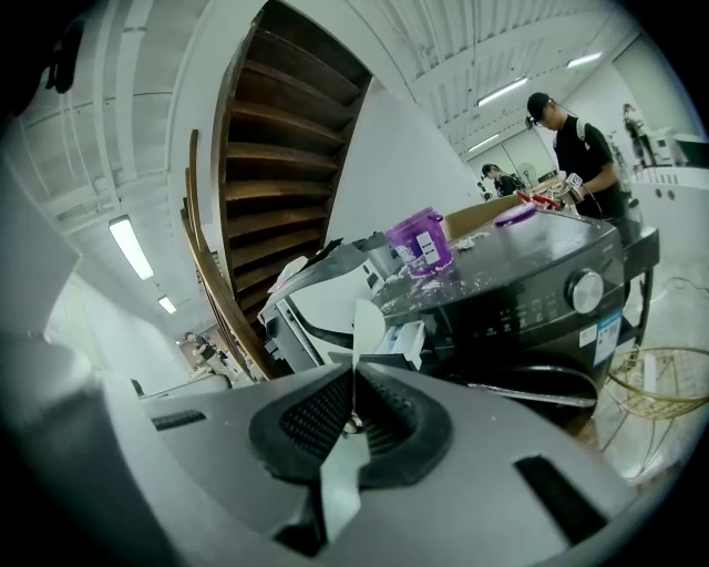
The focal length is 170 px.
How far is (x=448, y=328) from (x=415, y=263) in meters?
0.220

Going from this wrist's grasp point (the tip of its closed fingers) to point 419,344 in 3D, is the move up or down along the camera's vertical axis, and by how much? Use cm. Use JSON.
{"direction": "down", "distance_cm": 6.9}

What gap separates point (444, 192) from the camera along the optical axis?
54.40 inches

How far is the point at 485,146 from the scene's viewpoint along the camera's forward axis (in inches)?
130.11

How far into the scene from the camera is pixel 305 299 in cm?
69.4

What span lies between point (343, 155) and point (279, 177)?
752 millimetres

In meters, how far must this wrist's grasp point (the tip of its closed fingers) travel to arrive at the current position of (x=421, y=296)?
0.282

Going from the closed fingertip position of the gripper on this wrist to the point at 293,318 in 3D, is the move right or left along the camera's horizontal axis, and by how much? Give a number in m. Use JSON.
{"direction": "left", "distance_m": 0.278}

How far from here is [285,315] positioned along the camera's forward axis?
29.85 inches

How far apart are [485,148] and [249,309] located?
6824mm

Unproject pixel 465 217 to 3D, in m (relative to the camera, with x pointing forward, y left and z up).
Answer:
(0.937, -0.736, 0.415)

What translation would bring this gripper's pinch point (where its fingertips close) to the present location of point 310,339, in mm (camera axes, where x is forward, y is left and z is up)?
(629, 193, -221)

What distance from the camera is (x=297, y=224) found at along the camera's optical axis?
161.5 centimetres

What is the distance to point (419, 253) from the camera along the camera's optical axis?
1.400 feet

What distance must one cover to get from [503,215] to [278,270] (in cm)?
187.2

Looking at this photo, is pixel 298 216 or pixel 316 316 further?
pixel 298 216

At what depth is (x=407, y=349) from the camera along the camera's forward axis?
0.285 metres

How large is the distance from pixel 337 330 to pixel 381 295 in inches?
11.10

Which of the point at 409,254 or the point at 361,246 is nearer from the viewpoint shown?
the point at 409,254

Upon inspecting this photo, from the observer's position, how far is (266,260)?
160.3cm

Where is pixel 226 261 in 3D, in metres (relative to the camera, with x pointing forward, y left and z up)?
(1.102, 0.985, 0.145)

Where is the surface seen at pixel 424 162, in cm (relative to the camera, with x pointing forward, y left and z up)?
(132.6, -67.9, 113.5)

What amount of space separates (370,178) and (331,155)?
495 millimetres

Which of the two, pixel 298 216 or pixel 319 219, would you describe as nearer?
pixel 298 216

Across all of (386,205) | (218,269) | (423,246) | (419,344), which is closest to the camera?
(419,344)

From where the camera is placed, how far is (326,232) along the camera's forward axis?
6.683 feet

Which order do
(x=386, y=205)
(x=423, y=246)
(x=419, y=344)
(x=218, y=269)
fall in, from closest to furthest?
(x=419, y=344), (x=423, y=246), (x=218, y=269), (x=386, y=205)
